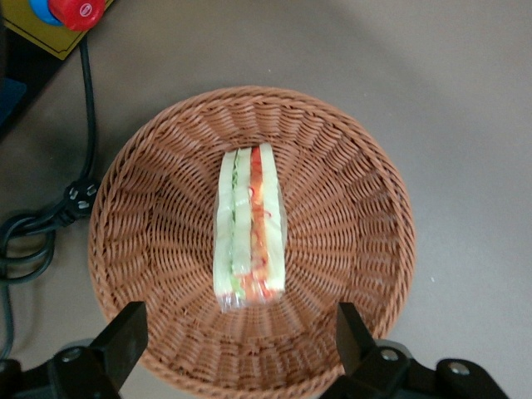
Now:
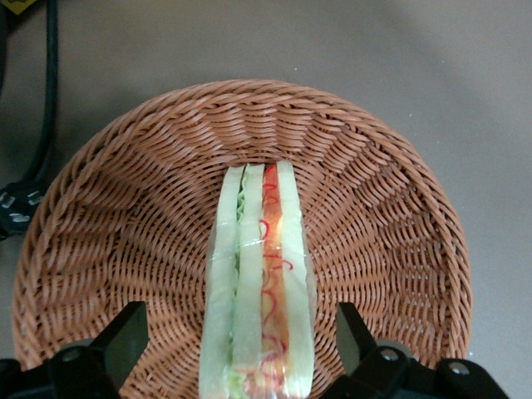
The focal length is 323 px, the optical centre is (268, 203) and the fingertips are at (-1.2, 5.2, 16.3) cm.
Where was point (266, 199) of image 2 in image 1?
[253, 172]
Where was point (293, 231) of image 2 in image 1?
[271, 192]
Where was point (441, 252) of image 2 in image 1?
[389, 199]
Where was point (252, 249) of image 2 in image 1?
[243, 206]
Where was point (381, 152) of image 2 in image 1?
[336, 129]
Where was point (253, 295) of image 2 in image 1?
[244, 233]
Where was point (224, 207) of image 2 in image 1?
[223, 181]
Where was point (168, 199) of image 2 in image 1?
[184, 181]
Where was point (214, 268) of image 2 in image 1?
[219, 220]
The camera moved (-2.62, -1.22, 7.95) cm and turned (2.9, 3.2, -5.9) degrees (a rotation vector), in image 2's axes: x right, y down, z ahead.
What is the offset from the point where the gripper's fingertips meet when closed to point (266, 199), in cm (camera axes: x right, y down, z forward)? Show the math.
Match in image 1: (253, 172)
Lens distortion: small
Without the rotation = (253, 172) rotated by (-2.9, -3.2, 5.9) degrees = (237, 186)
Disparity in x = 237 - 266 = -29 px
Pixels from centre = 237 - 268 = -31 px
Depth = (focal length × move right - pixels from centre × move ahead) / disparity = (323 × (-2.62) - (-31) × 7.95) / (-29) = (-846.26 - (-246.45)) / (-29) = -599.81 / (-29) = 20.7 cm
Right of the camera = (x - centre x) × depth / focal length = (266 - 268) × 20.7 / 323 = -0.1 cm
Down from the camera = (y - centre y) × depth / focal length = (199 - 203) × 20.7 / 323 = -0.3 cm
From the fingertips = (right, down, depth) - fingertips = (-0.1, -0.3, 20.7) - (-1.2, 5.2, 16.3) = (1.1, -5.5, 4.4) cm
If I closed now, would that point be between the fingertips? no
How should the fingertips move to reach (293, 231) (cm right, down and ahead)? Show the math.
Match in image 1: (271, 192)
Lens distortion: small
Without the rotation = (271, 192) rotated by (-2.9, -3.2, 5.9) degrees = (253, 208)
Disparity in x = 253 - 293 = -40 px
Pixels from centre = 253 - 268 = -15 px
Depth = (focal length × move right - pixels from centre × move ahead) / disparity = (323 × (-2.62) - (-15) × 7.95) / (-40) = (-846.26 - (-119.25)) / (-40) = -727.01 / (-40) = 18.2 cm
Right of the camera = (x - centre x) × depth / focal length = (293 - 268) × 18.2 / 323 = 1.4 cm
Down from the camera = (y - centre y) × depth / focal length = (231 - 203) × 18.2 / 323 = 1.6 cm
From the fingertips = (right, down, depth) - fingertips = (1.4, 1.6, 18.2) - (-1.2, 5.2, 16.3) = (2.6, -3.6, 1.9) cm
If I closed now, would that point be between the fingertips? no
